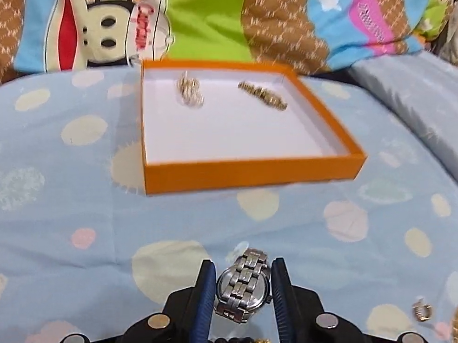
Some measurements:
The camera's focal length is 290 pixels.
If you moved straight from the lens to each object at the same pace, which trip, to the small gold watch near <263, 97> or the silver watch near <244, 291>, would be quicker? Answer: the silver watch
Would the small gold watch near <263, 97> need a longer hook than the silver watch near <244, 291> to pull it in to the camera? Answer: yes
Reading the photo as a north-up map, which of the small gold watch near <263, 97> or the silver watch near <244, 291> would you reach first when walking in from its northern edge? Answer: the small gold watch
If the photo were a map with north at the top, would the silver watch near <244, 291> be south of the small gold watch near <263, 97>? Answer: yes
